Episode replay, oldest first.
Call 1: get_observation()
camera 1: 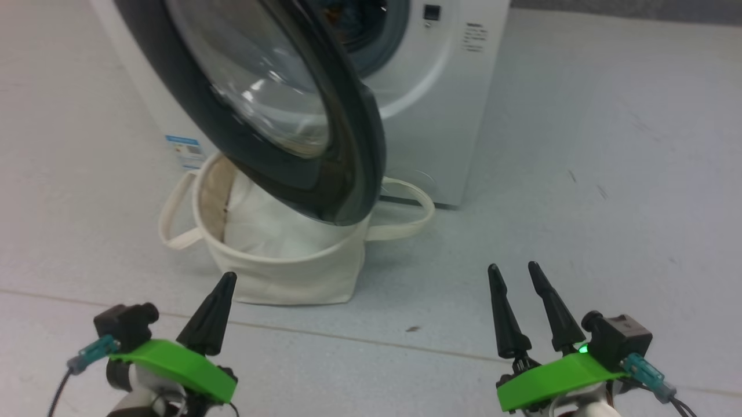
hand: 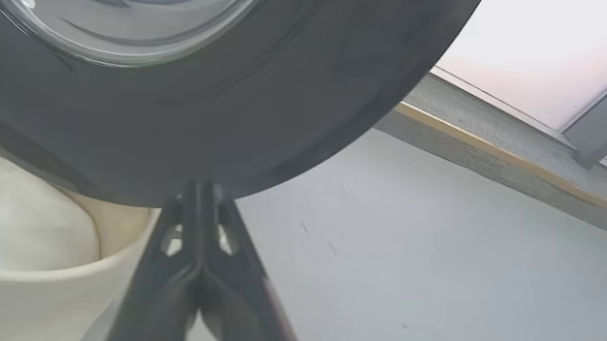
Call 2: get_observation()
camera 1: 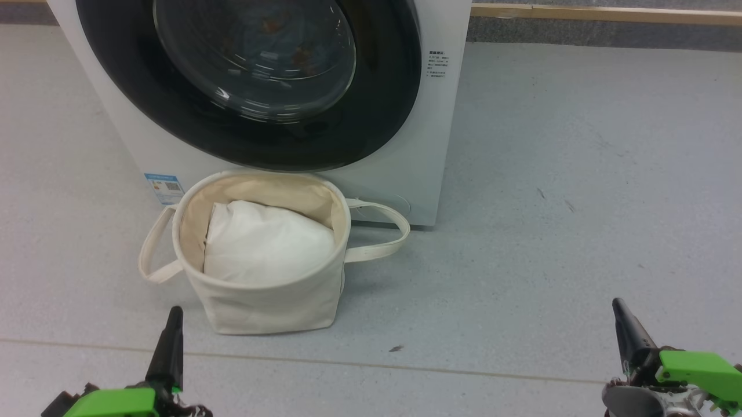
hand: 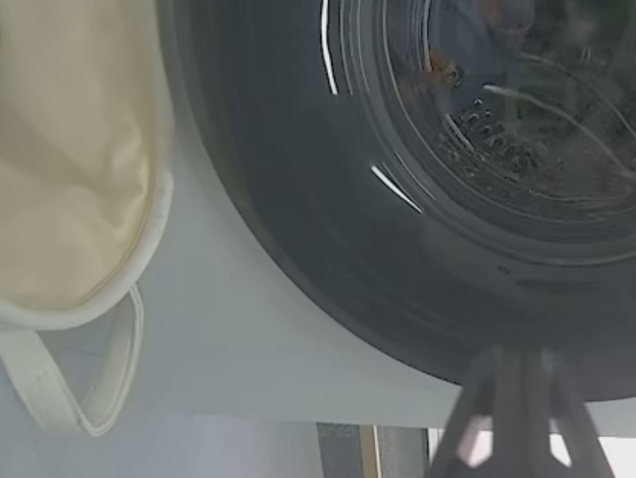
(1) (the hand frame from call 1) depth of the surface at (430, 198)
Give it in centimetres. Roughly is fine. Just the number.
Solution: 134
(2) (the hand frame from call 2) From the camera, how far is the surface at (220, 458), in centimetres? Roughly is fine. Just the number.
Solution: 114
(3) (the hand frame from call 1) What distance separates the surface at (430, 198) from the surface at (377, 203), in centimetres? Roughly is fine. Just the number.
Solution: 24
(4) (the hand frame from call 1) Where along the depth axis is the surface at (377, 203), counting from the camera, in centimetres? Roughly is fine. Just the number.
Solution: 116
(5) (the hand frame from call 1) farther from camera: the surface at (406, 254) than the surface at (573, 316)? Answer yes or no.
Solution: no
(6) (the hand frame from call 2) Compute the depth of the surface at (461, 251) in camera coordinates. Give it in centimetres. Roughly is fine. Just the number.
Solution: 51
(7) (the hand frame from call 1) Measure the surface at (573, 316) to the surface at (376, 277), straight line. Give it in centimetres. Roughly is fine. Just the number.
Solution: 66
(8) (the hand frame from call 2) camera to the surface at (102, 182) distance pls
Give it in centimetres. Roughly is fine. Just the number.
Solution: 54
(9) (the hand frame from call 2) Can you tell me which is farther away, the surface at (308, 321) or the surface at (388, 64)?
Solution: surface at (308, 321)
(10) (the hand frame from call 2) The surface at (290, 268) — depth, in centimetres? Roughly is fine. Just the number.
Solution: 54
